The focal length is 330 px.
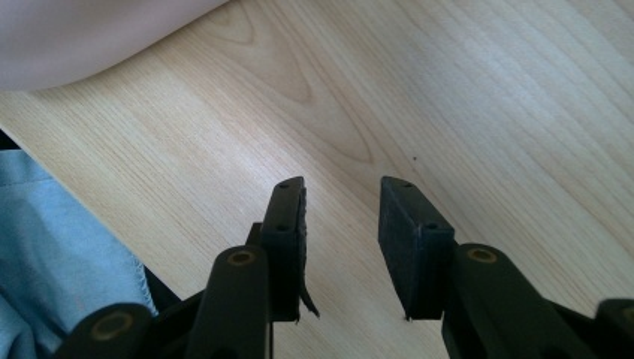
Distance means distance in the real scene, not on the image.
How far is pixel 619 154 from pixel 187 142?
0.634ft

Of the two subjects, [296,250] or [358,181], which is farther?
[358,181]

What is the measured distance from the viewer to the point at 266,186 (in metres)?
0.15

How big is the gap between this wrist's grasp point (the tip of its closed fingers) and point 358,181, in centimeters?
4.0

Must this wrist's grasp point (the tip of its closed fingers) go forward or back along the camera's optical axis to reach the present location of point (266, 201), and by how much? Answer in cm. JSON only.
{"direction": "forward", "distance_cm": 4.2}

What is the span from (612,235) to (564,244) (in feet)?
0.07

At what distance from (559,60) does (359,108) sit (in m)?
0.09

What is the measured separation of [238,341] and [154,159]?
0.422 ft

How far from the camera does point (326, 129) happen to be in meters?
0.15

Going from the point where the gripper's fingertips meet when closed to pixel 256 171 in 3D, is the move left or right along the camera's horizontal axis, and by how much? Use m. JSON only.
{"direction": "left", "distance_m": 0.037}

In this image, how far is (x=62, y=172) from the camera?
159 millimetres

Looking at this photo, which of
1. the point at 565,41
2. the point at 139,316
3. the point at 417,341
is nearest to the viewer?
the point at 139,316

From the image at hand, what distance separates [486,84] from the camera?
5.51 inches

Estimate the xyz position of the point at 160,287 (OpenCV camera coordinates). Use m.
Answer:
(-0.119, 0.083, 0.248)

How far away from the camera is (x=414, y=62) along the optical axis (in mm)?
140

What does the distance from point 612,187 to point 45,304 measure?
364 millimetres

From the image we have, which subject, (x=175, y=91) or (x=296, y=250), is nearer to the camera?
(x=296, y=250)

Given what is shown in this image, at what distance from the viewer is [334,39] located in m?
0.14

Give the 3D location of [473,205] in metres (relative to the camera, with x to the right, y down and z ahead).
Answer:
(0.072, 0.012, 0.148)

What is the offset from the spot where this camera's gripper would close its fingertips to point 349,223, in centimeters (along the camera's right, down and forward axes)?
(0.7, 1.4, 4.1)

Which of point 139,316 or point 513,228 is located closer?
point 139,316

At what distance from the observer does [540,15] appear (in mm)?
134

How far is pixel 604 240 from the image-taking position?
0.15 metres

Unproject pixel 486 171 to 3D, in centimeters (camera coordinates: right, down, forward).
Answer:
(7.7, -0.4, 14.6)

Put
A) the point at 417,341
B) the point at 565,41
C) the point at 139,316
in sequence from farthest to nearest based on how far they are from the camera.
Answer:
1. the point at 417,341
2. the point at 565,41
3. the point at 139,316

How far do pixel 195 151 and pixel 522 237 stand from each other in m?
0.16

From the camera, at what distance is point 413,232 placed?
7.4cm
